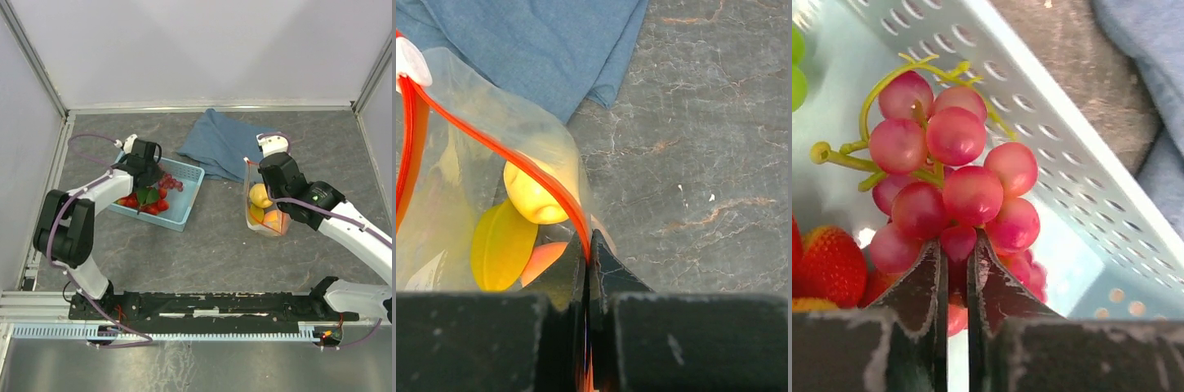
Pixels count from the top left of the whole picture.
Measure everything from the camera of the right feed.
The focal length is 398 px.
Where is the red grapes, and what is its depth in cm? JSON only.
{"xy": [950, 181], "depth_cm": 11.8}
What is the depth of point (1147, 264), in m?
0.193
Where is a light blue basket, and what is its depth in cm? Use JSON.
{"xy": [1040, 116], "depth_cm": 13.5}
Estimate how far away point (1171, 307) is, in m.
0.208
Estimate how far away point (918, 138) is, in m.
0.119
